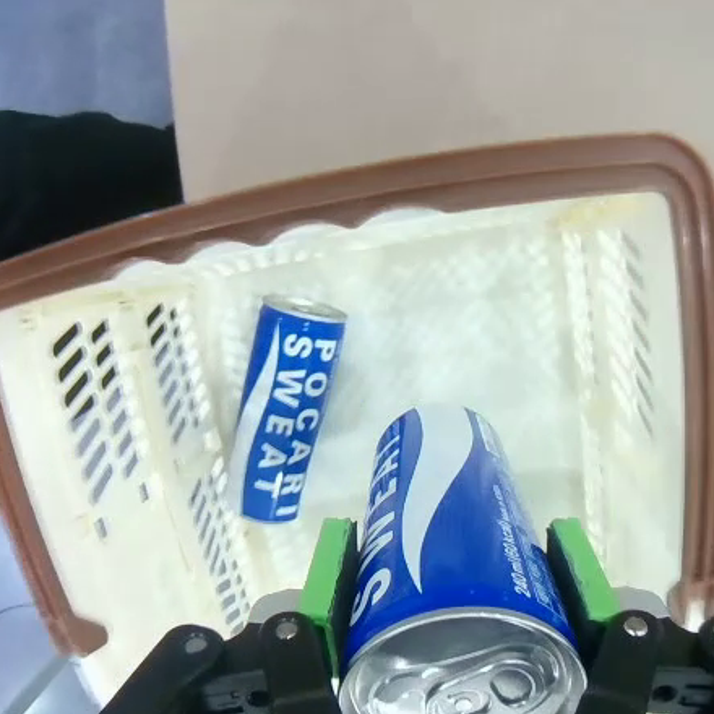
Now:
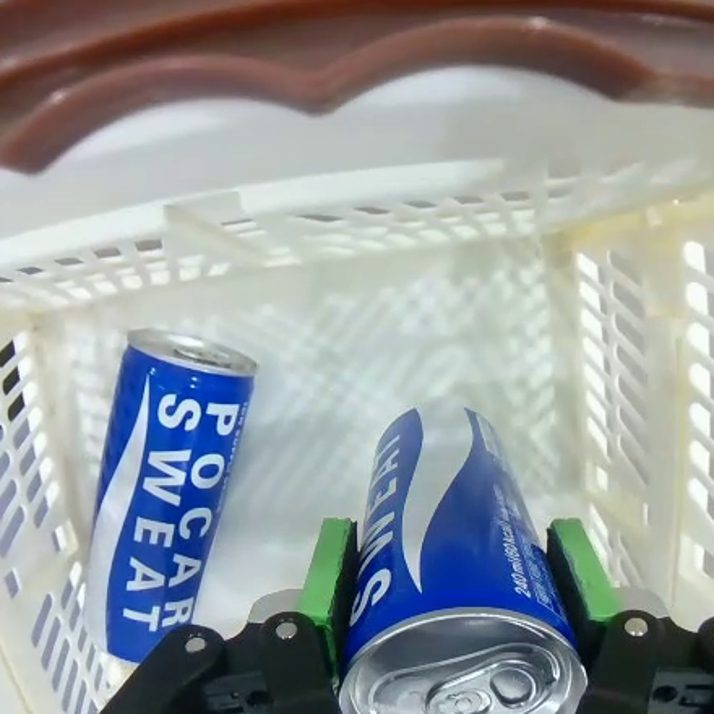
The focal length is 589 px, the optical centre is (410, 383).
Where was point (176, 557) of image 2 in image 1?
[294, 442]
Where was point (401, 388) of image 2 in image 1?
[448, 329]
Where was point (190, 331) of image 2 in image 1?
[302, 294]
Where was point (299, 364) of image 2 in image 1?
[376, 314]
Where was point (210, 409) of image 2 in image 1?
[317, 344]
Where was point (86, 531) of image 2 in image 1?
[228, 433]
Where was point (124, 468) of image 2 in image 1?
[261, 382]
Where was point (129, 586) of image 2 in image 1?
[260, 464]
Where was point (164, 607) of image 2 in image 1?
[284, 479]
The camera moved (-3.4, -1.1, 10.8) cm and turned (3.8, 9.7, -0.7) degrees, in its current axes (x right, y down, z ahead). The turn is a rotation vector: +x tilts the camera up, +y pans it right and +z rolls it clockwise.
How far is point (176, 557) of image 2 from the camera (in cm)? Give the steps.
Match in image 1: (294, 442)
Lens distortion: too large to triangulate
Depth by eye ~ 20.2 cm
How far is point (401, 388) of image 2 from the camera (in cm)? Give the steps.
Match in image 1: (448, 329)
Lens distortion: small
With the camera's turn undone = (448, 329) rotated by (-3.8, -9.7, 0.7) degrees = (348, 368)
Shift in x = 348 - 401 = -53 px
Pixels from centre = 348 - 410 = -62 px
Depth = (focal length * move right - pixels from centre * move ahead) / shift = (589 * (-3.4) - (-62) * 10.8) / (-53) = (-2002.6 - (-669.6)) / (-53) = -1333 / (-53) = 25.2 cm
